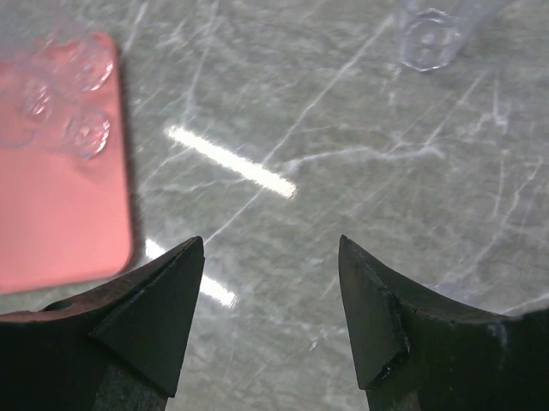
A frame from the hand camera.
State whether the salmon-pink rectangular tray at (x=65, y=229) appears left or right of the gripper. left
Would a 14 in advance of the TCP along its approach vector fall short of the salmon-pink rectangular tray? no
